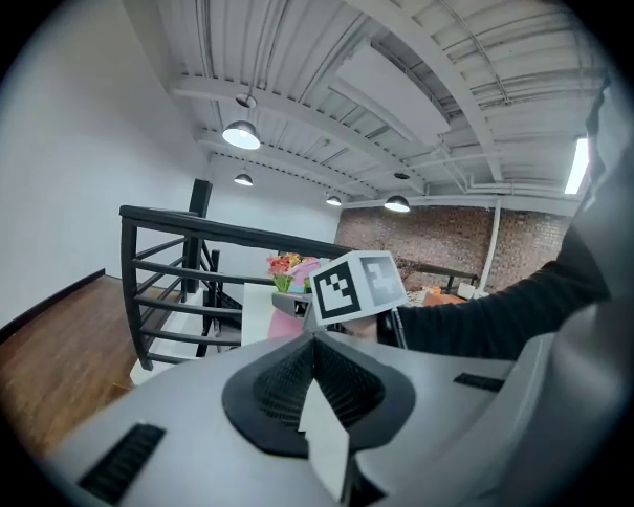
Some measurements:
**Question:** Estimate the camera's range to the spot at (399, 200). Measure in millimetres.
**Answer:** 3372 mm

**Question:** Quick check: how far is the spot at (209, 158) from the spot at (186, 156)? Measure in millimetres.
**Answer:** 2065 mm

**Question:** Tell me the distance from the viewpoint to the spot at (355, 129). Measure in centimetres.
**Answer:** 285.8 cm

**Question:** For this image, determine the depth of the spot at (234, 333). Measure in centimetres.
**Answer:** 274.0 cm

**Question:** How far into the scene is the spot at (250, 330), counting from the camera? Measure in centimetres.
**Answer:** 42.3 cm

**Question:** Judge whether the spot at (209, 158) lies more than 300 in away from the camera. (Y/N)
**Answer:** N

